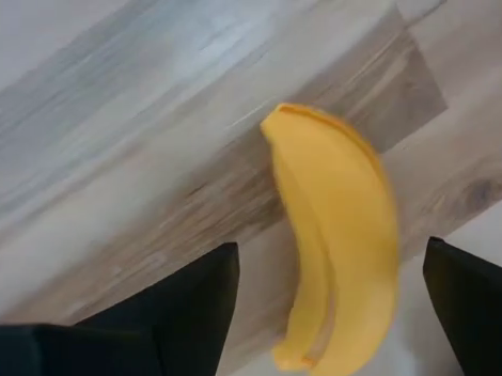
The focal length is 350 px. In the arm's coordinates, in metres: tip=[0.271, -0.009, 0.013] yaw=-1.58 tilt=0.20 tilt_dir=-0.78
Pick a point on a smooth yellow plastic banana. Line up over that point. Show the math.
Smooth yellow plastic banana: pixel (332, 185)
Where the gripper would land: (329, 255)
Gap right in the picture ≈ 0.000 m
Gap up in the picture ≈ 0.024 m
Picture right, in the arm's axes = (cos(yaw), sin(yaw)) = (cos(-1.58), sin(-1.58)) = (-0.009, -1.000)
Picture up, in the arm's axes = (-sin(yaw), cos(yaw)) = (1.000, -0.009)
Move = gap right × picture right + gap up × picture up = 0.000 × (-0.009, -1.000) + 0.024 × (1.000, -0.009) = (0.024, 0.000) m
Goal = tip + move = (0.271, -0.009) + (0.024, 0.000) = (0.295, -0.009) m
Length of the move = √(0.024² + 0.000²) = 0.024 m
Lined up before the move (within 0.02 m)? 0.024 ≥ 0.02, so no
